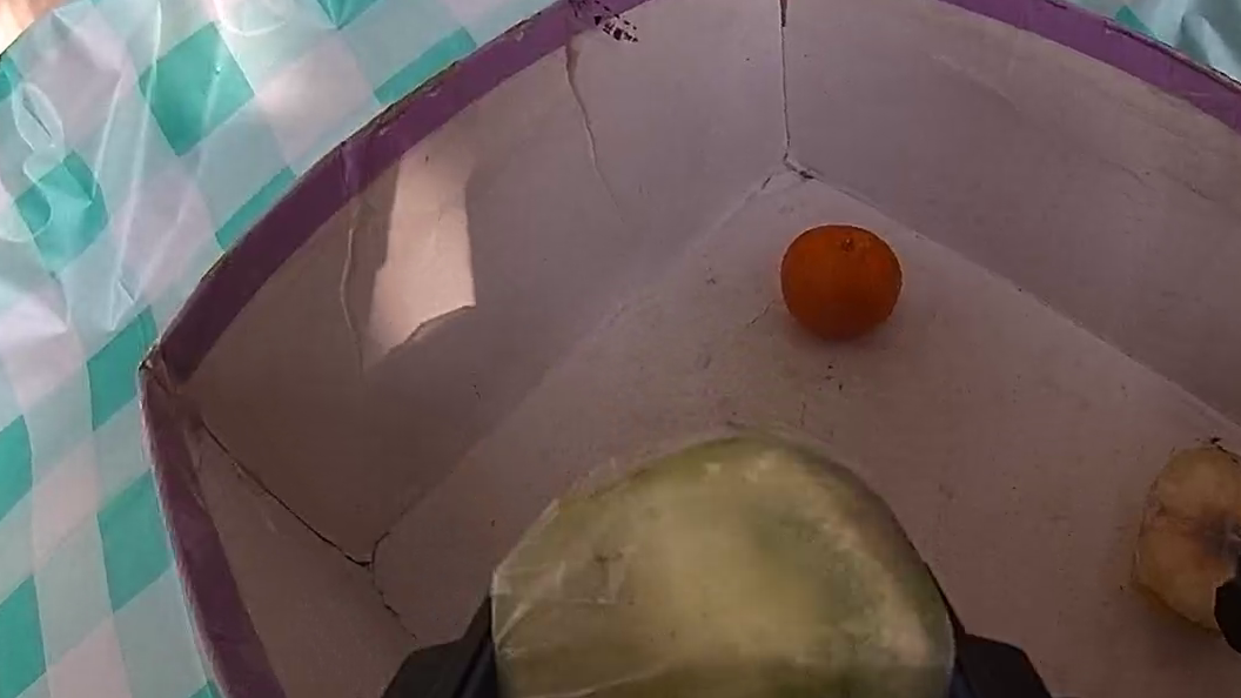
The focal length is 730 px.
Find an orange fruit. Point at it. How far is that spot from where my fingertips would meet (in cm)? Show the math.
Where the fingertips would meet: pixel (715, 590), depth ≈ 13.1 cm
Orange fruit: pixel (840, 277), depth ≈ 23.2 cm
Ahead = object depth - fingertip depth = 23.2 - 13.1 = 10.1 cm
Right of the fingertips ≈ 4.1 cm
Down from the fingertips ≈ -7.5 cm
Total distance = √(ahead² + right² + down²) = √(10.1² + 4.1² + (-7.5)²) = 13.2 cm
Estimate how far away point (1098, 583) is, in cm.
19.9
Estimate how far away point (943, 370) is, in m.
0.246
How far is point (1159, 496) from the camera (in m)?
0.185
